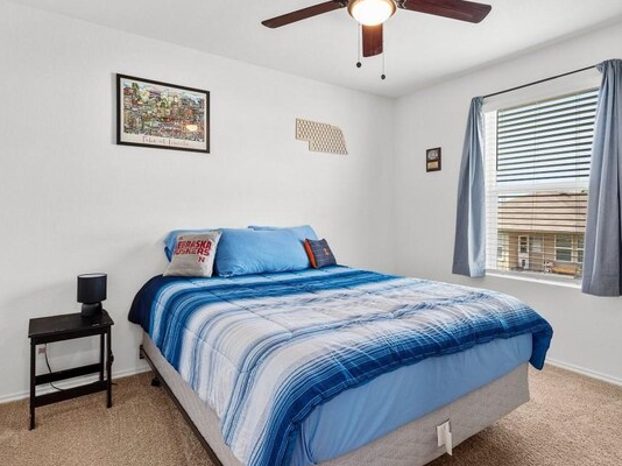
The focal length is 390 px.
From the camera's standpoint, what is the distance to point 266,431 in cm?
127

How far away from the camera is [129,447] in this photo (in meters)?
2.06

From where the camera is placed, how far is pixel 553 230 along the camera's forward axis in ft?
10.4

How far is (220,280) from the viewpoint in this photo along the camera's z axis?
2.75 m

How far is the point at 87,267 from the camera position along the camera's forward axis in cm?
289

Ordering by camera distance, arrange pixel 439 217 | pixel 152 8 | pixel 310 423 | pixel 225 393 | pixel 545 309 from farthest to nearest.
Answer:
1. pixel 439 217
2. pixel 545 309
3. pixel 152 8
4. pixel 225 393
5. pixel 310 423

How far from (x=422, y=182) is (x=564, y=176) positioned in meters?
1.45

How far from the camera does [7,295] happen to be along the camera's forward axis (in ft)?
8.66

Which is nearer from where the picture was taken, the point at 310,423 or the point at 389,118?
the point at 310,423

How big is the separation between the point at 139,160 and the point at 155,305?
1172mm

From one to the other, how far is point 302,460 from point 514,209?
303 cm

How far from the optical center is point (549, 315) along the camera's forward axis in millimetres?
3143

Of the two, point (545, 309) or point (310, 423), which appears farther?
point (545, 309)

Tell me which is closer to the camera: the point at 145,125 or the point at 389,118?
the point at 145,125

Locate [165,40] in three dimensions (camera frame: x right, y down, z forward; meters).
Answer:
(-1.14, -1.52, 3.11)

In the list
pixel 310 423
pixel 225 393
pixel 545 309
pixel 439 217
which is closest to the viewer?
pixel 310 423

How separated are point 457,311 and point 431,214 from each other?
2.43 m

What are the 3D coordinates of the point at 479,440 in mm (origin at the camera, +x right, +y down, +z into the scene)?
(885, 1090, 2025)

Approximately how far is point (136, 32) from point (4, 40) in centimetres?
81

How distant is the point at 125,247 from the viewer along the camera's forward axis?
9.90 feet

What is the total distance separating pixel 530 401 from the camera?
247 cm

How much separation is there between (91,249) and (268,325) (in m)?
1.88

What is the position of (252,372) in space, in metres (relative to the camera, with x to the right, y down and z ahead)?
(-0.21, 0.50, 1.44)
